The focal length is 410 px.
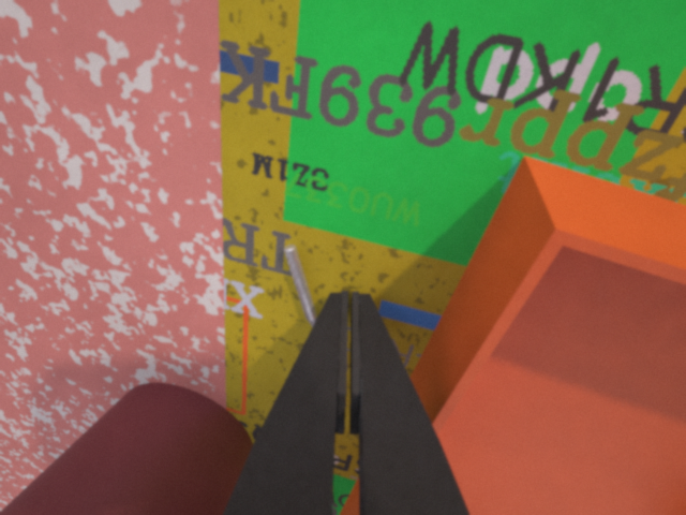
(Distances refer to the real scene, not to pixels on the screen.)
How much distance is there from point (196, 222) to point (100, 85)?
4.0 cm

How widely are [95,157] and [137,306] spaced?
53 millimetres

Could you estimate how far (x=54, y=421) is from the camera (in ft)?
0.656

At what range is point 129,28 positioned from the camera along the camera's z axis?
0.297 ft

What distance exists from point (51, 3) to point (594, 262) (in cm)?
13.4

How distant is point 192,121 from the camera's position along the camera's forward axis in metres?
0.099

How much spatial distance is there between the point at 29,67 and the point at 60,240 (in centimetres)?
5.3

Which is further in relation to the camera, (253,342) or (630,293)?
(253,342)

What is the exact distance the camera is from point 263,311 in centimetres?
12.8

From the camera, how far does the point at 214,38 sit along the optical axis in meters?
0.088

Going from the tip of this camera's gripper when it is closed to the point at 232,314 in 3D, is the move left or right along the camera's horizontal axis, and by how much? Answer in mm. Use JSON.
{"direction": "left", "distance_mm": 37}

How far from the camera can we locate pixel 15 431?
0.217 meters

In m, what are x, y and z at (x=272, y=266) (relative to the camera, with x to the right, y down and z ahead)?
(-0.020, 0.003, 0.117)

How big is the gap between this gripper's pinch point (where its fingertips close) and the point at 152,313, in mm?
71

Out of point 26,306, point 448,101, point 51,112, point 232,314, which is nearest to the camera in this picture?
point 448,101

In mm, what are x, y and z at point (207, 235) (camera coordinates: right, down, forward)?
(-39, -6, 117)

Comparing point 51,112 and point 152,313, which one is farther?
point 152,313

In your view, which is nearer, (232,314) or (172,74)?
(172,74)

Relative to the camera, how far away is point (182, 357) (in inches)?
5.91

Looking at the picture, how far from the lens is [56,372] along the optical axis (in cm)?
17.5

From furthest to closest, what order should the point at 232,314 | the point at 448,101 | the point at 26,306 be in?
the point at 26,306
the point at 232,314
the point at 448,101

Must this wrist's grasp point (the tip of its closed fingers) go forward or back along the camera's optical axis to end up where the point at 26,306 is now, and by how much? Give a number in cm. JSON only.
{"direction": "forward", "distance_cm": 3.7}

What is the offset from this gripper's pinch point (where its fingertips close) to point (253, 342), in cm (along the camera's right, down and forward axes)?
(-3.2, 1.4, 1.9)

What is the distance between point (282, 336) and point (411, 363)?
0.041m

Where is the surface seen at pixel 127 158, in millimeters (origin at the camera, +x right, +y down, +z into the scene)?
(-57, -26, 109)

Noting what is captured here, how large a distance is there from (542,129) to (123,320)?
0.468 feet

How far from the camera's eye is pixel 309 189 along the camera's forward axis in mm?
101
